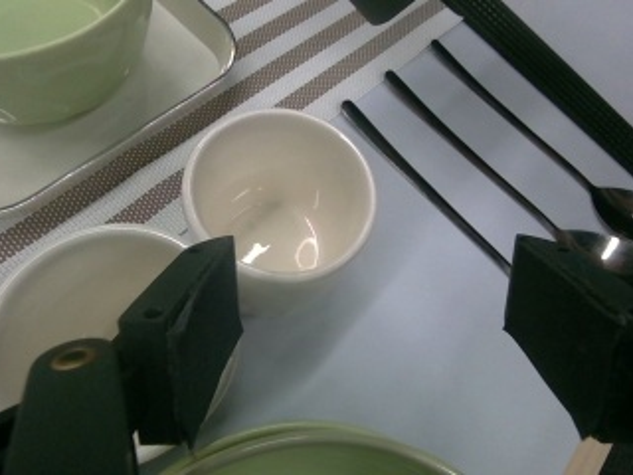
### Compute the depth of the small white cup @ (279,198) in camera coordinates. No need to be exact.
198 mm

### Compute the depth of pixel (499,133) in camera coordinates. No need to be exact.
253 mm

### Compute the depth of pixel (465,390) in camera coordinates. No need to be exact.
193 mm

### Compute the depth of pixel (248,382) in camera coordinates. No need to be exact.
179 mm

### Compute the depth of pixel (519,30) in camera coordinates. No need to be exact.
286 mm

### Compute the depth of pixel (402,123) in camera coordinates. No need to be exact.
242 mm

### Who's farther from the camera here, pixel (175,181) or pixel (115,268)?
pixel (175,181)

